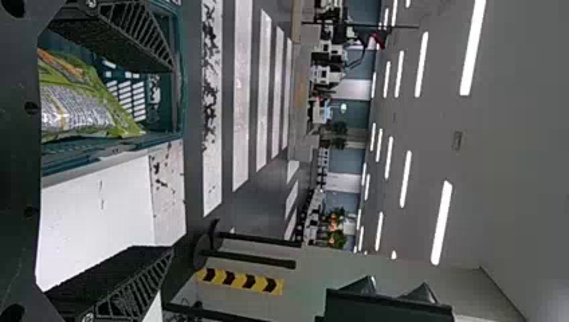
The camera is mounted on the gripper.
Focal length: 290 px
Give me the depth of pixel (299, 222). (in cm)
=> Seen from the camera, pixel (299, 222) lies at a depth of 927 cm.
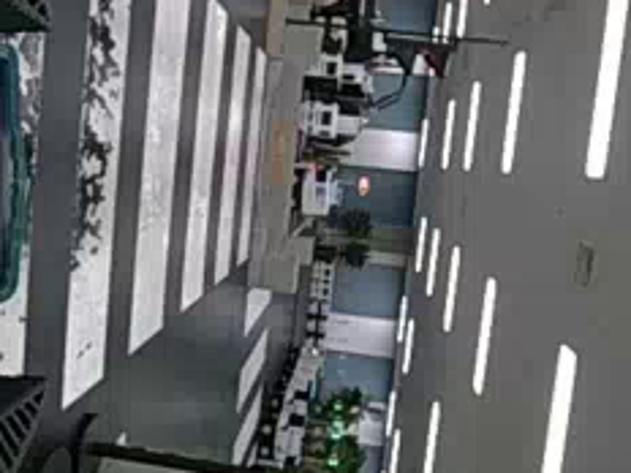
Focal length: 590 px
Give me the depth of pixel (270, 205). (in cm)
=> Seen from the camera, pixel (270, 205) lies at a depth of 694 cm.
